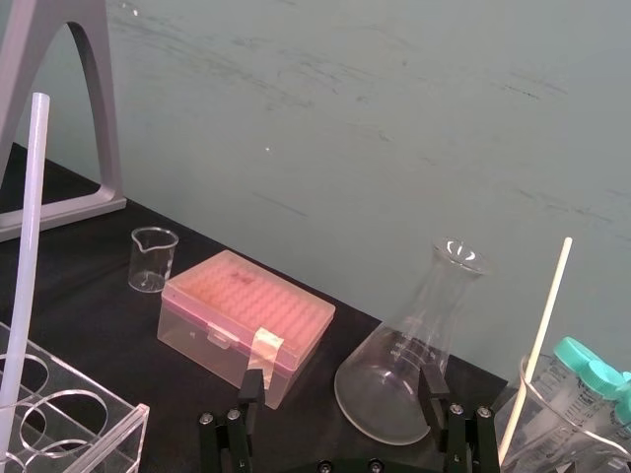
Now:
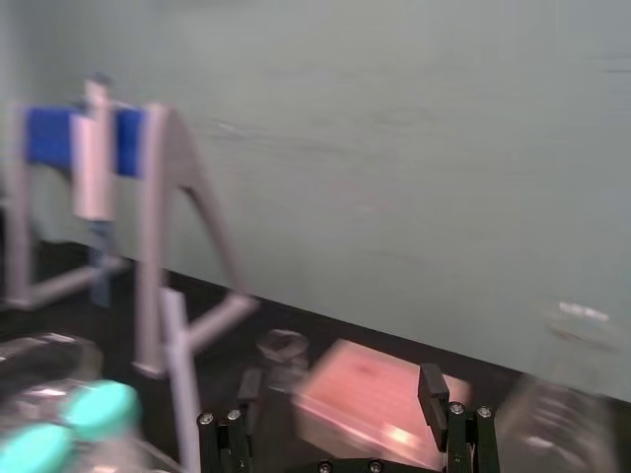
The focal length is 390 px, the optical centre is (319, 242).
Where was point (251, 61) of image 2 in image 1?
out of view
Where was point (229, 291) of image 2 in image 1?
[93, 183]
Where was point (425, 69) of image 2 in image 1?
[362, 25]
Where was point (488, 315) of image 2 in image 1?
[352, 279]
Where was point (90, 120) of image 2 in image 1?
out of view
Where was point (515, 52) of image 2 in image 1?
[443, 40]
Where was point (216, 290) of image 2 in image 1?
[76, 178]
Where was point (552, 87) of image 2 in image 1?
[462, 83]
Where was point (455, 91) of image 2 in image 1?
[382, 57]
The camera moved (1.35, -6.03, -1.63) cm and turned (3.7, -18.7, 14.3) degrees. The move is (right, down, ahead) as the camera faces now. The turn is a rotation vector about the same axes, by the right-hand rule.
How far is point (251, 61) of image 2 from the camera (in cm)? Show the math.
Match in image 1: out of view, so can't triangulate
Estimated depth ≈ 72.7 cm
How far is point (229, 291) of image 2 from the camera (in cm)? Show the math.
Match in image 1: (93, 183)
Lens distortion: small
With the camera's turn undone = (93, 183) rotated by (-3.7, 18.7, -14.3) degrees = (236, 250)
Shift in y = 250 - 291 = -41 px
Pixels from centre = 250 - 242 = 8 px
Depth = (focal length × move down - pixels from centre × move ahead) / shift = (390 × (-6.03) - 8 × (-1.63)) / (-41) = (-2351.7 - (-13.04)) / (-41) = -2338.66 / (-41) = 57.0 cm
